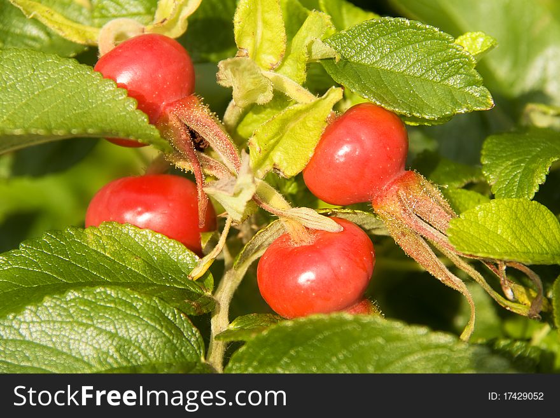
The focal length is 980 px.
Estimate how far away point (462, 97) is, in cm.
18.6
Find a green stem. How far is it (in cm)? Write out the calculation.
Pixel: (221, 317)
Endpoints: (216, 371), (231, 269)
Span in the image = √((231 − 216)² + (371 − 269)²) = 103 px
Actual span ≈ 2.0 cm
Depth = focal length × actual span ÷ span in the image = 980 × 2.0 ÷ 103 = 19.0 cm
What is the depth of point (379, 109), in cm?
18.1
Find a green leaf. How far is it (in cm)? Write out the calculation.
Pixel: (359, 348)
Endpoints: (235, 352), (508, 364)
Span in the image = √((508 − 235)² + (364 − 352)²) = 273 px
Actual span ≈ 4.5 cm
Depth = focal length × actual span ÷ span in the image = 980 × 4.5 ÷ 273 = 16.2 cm
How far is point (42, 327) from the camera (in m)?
0.174
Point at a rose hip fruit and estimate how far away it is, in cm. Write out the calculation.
Pixel: (153, 207)
Endpoints: (94, 196), (215, 219)
Span in the image = √((215 − 94)² + (219 − 196)²) = 123 px
Actual span ≈ 2.4 cm
Depth = focal length × actual span ÷ span in the image = 980 × 2.4 ÷ 123 = 19.1 cm
